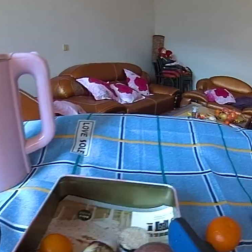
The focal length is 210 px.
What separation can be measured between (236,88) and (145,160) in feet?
12.233

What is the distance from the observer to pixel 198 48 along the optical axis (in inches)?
157.69

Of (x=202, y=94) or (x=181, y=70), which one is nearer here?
(x=202, y=94)

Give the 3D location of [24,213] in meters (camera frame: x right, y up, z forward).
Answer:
(-0.130, -0.113, 0.229)

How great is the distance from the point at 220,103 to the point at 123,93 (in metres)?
1.654

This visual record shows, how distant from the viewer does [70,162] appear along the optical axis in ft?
1.165

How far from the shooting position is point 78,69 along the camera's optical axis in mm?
2632

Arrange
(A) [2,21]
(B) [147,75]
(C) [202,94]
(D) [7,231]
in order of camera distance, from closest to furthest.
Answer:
(D) [7,231], (A) [2,21], (C) [202,94], (B) [147,75]

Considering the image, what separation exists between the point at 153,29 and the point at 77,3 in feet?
7.217

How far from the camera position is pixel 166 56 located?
405.3 cm

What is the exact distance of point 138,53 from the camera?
13.103 feet

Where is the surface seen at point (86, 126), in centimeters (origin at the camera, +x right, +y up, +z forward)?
(-8.4, 0.0, 43.6)

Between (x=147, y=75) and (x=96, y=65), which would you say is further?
(x=147, y=75)

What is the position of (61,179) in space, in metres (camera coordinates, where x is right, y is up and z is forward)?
(-0.082, -0.069, 0.252)

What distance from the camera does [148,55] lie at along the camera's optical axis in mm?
4314

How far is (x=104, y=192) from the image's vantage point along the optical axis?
26.5cm

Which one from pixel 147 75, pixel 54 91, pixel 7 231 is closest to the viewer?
pixel 7 231

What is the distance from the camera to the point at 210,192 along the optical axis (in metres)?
0.311

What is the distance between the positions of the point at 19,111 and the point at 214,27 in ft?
14.751

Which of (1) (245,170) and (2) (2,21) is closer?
(1) (245,170)

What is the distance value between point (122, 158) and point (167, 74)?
3807 millimetres

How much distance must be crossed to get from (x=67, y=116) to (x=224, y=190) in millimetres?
360

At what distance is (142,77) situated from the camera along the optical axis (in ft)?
11.056
